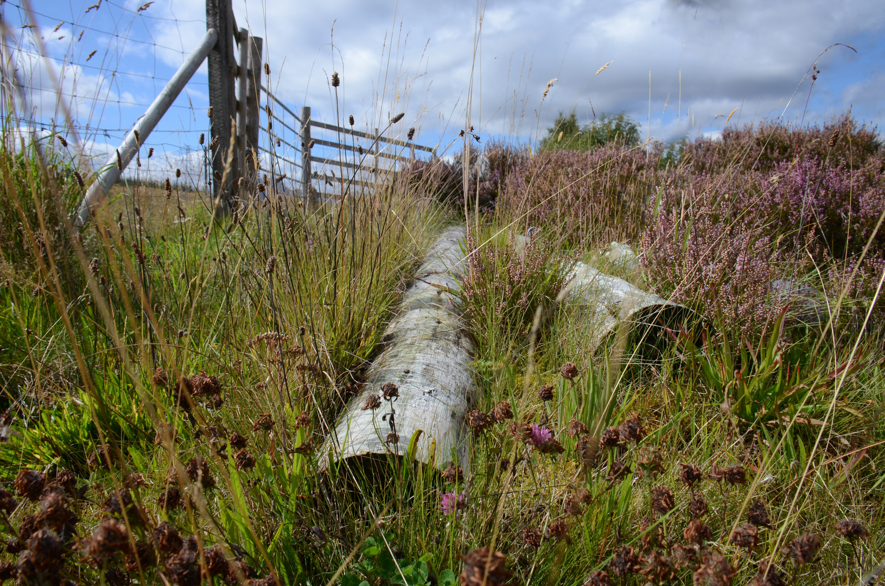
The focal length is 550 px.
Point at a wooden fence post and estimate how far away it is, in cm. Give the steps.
Location: (253, 103)
Edge pixels: (253, 182), (255, 36)
Span in the image = sqrt((255 - 253)**2 + (182 - 36)**2) = 146 px
Actual span ~ 116.9 cm
Distance = focal length * actual span / span in the image = 550 * 116.9 / 146 = 440.4 cm
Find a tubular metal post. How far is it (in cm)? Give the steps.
Location: (142, 129)
Edge pixels: (74, 223), (215, 30)
Span in the image = sqrt((215 - 74)**2 + (223 - 30)**2) = 239 px
Actual span ~ 123.9 cm
Distance = focal length * actual span / span in the image = 550 * 123.9 / 239 = 285.1 cm
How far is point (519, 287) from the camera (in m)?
2.299
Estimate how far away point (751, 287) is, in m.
2.048
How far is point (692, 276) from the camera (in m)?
2.141
